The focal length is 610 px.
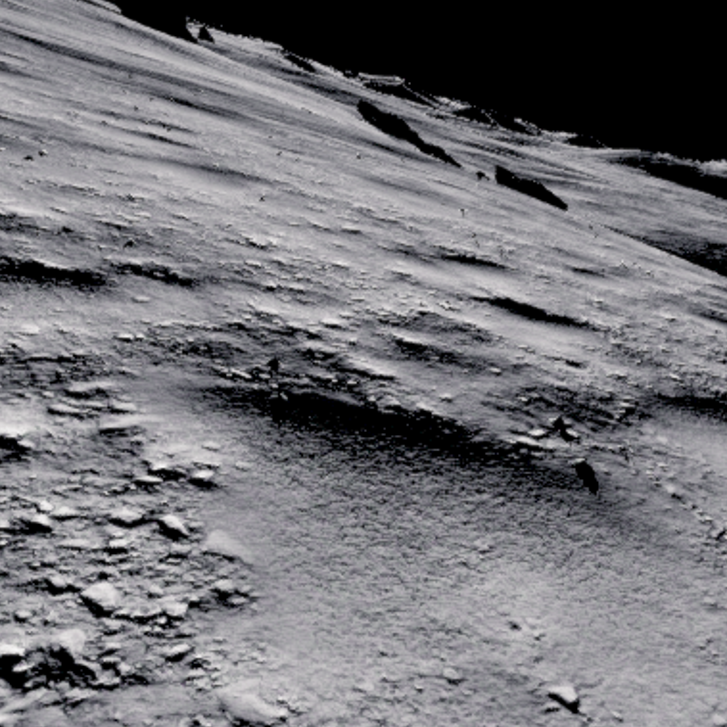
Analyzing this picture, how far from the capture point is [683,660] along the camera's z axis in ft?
3.59

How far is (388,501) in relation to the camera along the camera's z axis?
4.74 feet

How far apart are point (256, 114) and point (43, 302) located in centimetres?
1018

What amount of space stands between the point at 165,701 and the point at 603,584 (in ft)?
3.01

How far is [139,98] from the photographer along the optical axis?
880 cm

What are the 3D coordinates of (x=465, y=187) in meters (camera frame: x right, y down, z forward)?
(1.58, -2.60, 9.47)

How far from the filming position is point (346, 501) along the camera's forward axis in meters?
1.42

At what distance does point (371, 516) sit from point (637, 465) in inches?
40.1

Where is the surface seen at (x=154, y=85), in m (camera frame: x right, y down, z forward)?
(-3.31, -4.48, 11.44)

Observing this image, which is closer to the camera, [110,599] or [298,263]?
[110,599]

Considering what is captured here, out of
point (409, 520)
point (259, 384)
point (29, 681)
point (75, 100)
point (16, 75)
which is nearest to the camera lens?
point (29, 681)

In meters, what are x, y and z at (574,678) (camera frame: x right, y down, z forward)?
(0.38, 0.58, 1.02)

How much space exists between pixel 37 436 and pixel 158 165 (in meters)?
3.77

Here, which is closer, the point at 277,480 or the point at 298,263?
the point at 277,480

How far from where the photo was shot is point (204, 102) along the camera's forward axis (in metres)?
10.9

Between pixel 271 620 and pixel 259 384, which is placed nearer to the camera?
pixel 271 620

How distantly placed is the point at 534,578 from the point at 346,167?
22.7 ft

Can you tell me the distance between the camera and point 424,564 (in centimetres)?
125

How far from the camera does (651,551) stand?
143 centimetres

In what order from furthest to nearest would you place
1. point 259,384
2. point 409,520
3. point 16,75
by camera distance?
point 16,75, point 259,384, point 409,520

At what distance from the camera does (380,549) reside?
4.18ft

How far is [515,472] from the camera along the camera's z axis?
1685mm

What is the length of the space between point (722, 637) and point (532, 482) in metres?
0.62
